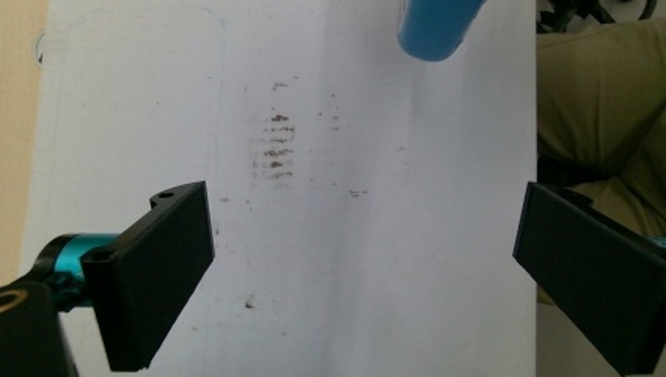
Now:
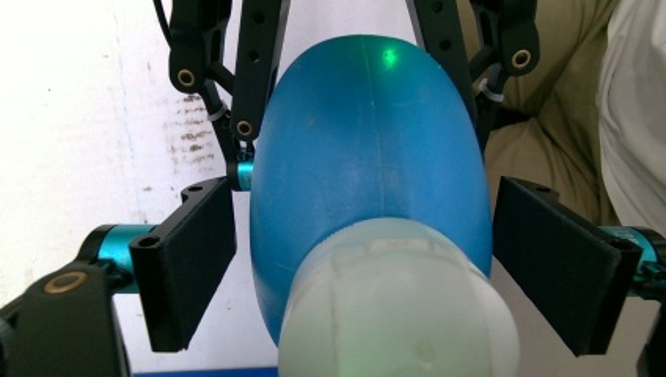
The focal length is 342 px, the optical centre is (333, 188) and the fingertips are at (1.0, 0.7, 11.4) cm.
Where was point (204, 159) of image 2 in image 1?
[283, 176]
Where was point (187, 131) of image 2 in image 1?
[270, 148]
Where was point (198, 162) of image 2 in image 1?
[276, 178]
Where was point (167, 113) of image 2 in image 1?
[254, 131]
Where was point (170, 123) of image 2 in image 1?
[256, 139]
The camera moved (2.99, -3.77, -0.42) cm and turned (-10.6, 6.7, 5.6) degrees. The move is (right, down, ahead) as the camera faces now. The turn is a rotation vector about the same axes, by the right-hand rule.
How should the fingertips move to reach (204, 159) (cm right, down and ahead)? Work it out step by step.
Match in image 1: (283, 176)
Lens distortion: small
With the camera's turn undone = (283, 176) rotated by (10.6, -6.7, -5.6) degrees = (235, 118)
Disparity in y = 118 - 159 = -41 px
Pixels from centre = 118 - 188 = -70 px
Depth = (focal length · move down - pixels from centre · move ahead) / disparity = (342 · (-3.77) - (-70) · (-0.42)) / (-41) = (-1289.34 - 29.4) / (-41) = -1318.74 / (-41) = 32.2 cm
Right of the camera = (x - centre x) · depth / focal length = (204 - 333) · 32.2 / 342 = -12.1 cm
Down from the camera = (y - centre y) · depth / focal length = (159 - 188) · 32.2 / 342 = -2.7 cm
Offset = (right, down, depth) - fingertips = (-12.1, -2.7, 32.2) - (1.0, 0.7, 11.4) = (-13.1, -3.4, 20.8) cm
Would closing now pinch that exact spot? no
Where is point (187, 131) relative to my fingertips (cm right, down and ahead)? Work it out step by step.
Match in image 1: (270, 148)
Lens distortion: small
With the camera's turn undone = (270, 148) rotated by (10.6, -6.7, -5.6) degrees = (217, 88)
Disparity in y = 88 - 131 = -43 px
Pixels from centre = 88 - 188 = -100 px
Depth = (focal length · move down - pixels from centre · move ahead) / disparity = (342 · (-3.77) - (-100) · (-0.42)) / (-43) = (-1289.34 - 42) / (-43) = -1331.34 / (-43) = 31.0 cm
Right of the camera = (x - centre x) · depth / focal length = (187 - 333) · 31.0 / 342 = -13.2 cm
Down from the camera = (y - centre y) · depth / focal length = (131 - 188) · 31.0 / 342 = -5.2 cm
Offset = (right, down, depth) - fingertips = (-13.2, -5.2, 31.0) - (1.0, 0.7, 11.4) = (-14.2, -5.9, 19.6) cm
Would closing now pinch that exact spot? no
